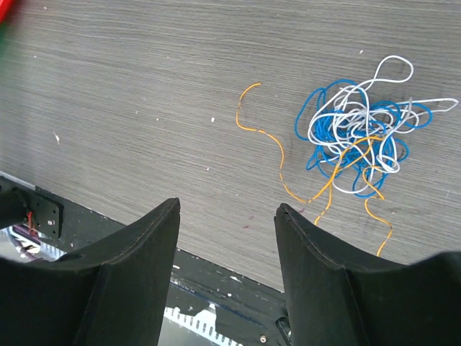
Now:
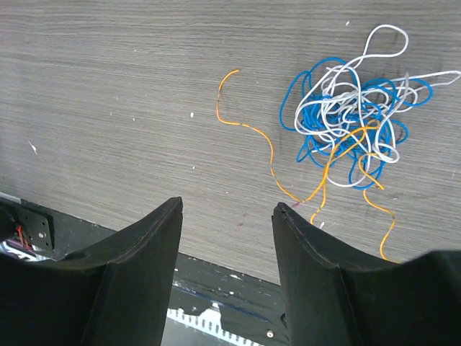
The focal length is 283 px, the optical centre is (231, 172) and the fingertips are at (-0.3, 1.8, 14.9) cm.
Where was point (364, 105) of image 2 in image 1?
[371, 123]
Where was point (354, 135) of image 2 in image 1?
[360, 149]
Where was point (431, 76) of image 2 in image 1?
[431, 102]
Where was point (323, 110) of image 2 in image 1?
[334, 124]
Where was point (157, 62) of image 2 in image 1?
[186, 69]
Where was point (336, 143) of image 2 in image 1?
[343, 155]
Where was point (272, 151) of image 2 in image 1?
[283, 159]
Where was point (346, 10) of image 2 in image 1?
[361, 40]
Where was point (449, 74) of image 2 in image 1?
[447, 102]
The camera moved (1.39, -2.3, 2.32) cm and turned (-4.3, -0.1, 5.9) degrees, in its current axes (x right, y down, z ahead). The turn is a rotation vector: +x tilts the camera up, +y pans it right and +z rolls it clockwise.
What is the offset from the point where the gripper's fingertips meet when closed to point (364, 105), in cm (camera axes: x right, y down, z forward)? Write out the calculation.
In image 1: (371, 123)
Lens distortion: small
Without the rotation = (371, 123) rotated by (4.3, 0.1, -5.9) degrees = (367, 86)
Disparity in y = 86 - 105 = -19 px
Pixels from centre = 86 - 172 = -86 px
Depth = (focal length · move down - pixels from centre · move ahead) / disparity = (283 · (-2.3) - (-86) · 2.32) / (-19) = (-650.9 - (-199.52)) / (-19) = -451.38 / (-19) = 23.8 cm
Right of the camera ≈ 11.3 cm
Down from the camera ≈ -5.7 cm
Offset = (right, down, depth) - fingertips = (11.3, -5.7, 23.8) - (-0.3, 1.8, 14.9) = (11.6, -7.5, 8.9) cm
Would the fingertips close on that exact spot? no
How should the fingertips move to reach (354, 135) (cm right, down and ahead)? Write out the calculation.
In image 1: (360, 149)
Lens distortion: small
Without the rotation = (360, 149) rotated by (4.3, 0.1, -5.9) degrees = (358, 114)
Disparity in y = 114 - 135 = -21 px
Pixels from centre = 114 - 172 = -58 px
Depth = (focal length · move down - pixels from centre · move ahead) / disparity = (283 · (-2.3) - (-58) · 2.32) / (-21) = (-650.9 - (-134.56)) / (-21) = -516.34 / (-21) = 24.6 cm
Right of the camera = (x - centre x) · depth / focal length = (354 - 231) · 24.6 / 283 = 10.7 cm
Down from the camera = (y - centre y) · depth / focal length = (135 - 172) · 24.6 / 283 = -3.2 cm
Offset = (right, down, depth) - fingertips = (10.7, -3.2, 24.6) - (-0.3, 1.8, 14.9) = (11.0, -5.0, 9.7) cm
Would the fingertips close on that exact spot? no
